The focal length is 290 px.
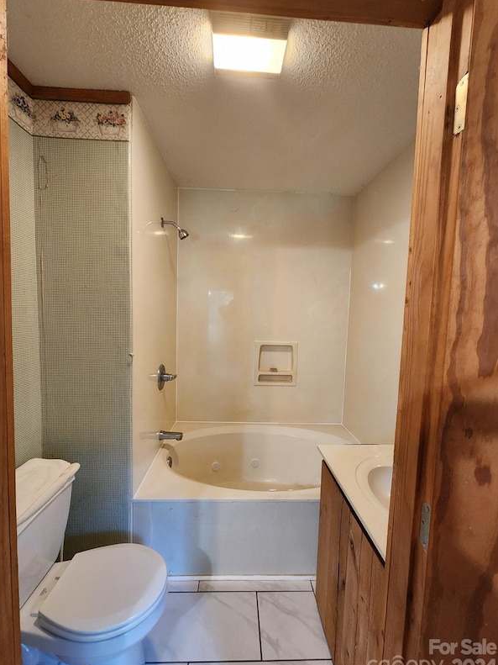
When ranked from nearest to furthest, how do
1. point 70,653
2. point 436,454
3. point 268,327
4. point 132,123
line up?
point 436,454
point 70,653
point 132,123
point 268,327

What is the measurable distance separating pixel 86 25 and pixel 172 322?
164cm

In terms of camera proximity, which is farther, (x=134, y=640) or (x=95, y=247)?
(x=95, y=247)

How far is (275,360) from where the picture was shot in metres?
2.50

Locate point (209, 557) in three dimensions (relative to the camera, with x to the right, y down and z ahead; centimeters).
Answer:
(-22, 123, 158)

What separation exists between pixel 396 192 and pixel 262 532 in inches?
81.8

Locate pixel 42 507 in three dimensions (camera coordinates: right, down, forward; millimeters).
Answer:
(-749, 632, 1041)

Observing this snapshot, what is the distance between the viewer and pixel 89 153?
51.0 inches

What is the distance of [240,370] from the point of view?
2.47 m

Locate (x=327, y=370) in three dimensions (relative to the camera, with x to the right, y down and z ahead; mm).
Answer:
(681, 327, 2501)

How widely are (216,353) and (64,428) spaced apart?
1.25m

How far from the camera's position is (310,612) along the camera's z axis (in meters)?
1.42

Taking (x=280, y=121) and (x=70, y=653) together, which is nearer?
(x=70, y=653)

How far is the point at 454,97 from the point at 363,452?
1.29 m

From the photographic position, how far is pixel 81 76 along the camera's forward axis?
3.84ft

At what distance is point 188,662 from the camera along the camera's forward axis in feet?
3.94

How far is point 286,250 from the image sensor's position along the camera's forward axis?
7.89 feet

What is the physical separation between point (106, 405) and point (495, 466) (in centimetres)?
146

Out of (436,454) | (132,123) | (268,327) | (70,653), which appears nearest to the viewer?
(436,454)

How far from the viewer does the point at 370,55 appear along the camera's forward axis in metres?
1.02

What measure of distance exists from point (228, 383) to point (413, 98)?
2097mm

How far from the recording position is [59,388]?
1396 millimetres

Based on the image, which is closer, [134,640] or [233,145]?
[134,640]
